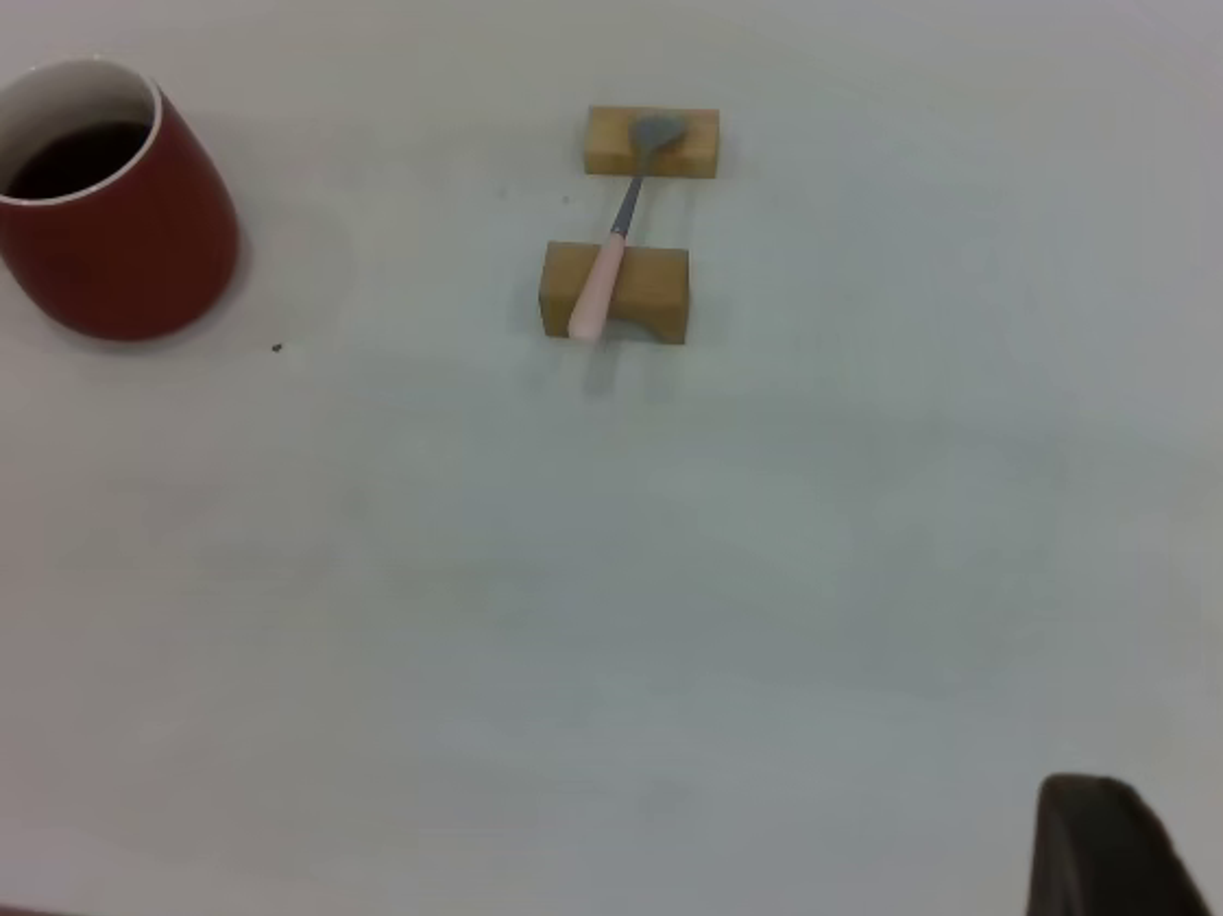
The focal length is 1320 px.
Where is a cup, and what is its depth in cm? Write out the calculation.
Position in the image: (118, 221)
Edge pixels: (119, 66), (119, 339)
Apparent size = 339 − 66 = 273 px
Real size ≈ 10.9 cm
Depth = focal length × real size ÷ apparent size = 1320 × 10.9 ÷ 273 = 52.7 cm
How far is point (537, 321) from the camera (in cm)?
56.4
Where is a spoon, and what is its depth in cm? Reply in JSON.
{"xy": [657, 131], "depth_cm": 59.9}
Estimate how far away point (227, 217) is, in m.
0.57
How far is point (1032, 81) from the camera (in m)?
0.63
